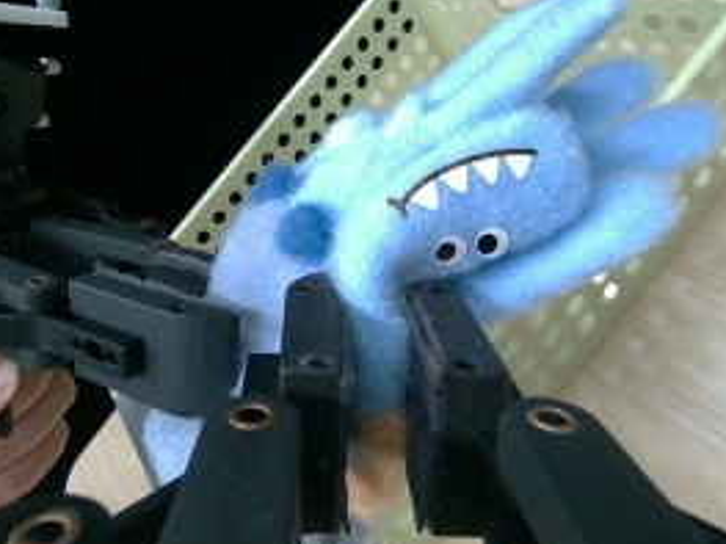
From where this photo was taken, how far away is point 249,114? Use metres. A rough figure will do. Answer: Approx. 0.92 m.
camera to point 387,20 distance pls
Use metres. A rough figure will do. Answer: Approx. 0.36 m.
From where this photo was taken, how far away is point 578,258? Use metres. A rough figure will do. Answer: Approx. 0.09 m.
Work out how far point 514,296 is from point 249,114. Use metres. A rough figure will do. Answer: Approx. 0.89 m.
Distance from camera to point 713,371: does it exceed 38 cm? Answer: No.
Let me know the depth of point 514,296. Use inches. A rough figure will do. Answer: Approx. 4 in.
